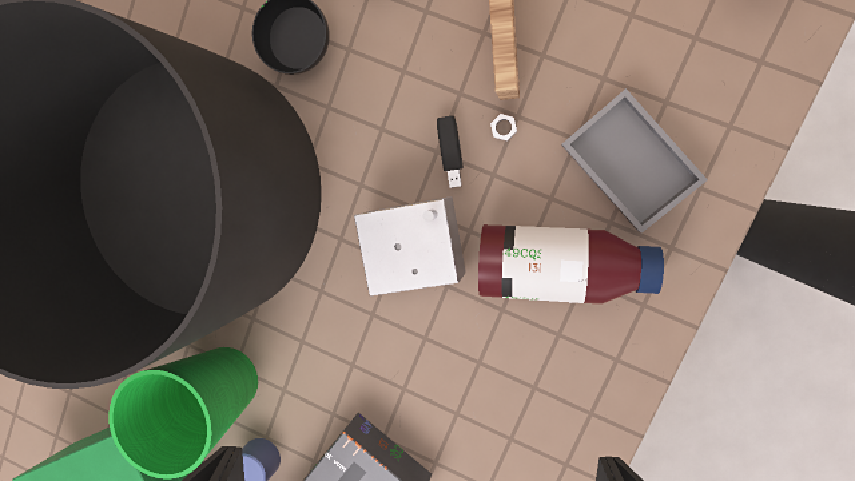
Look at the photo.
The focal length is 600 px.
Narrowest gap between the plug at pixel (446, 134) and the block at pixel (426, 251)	0.6 centimetres
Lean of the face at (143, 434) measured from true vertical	7 degrees
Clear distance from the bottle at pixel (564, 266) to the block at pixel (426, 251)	1.3 centimetres
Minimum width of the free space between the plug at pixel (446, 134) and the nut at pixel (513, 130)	2.3 centimetres
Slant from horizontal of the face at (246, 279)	89 degrees
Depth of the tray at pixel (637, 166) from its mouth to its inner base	1.1 centimetres
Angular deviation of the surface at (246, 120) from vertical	1 degree
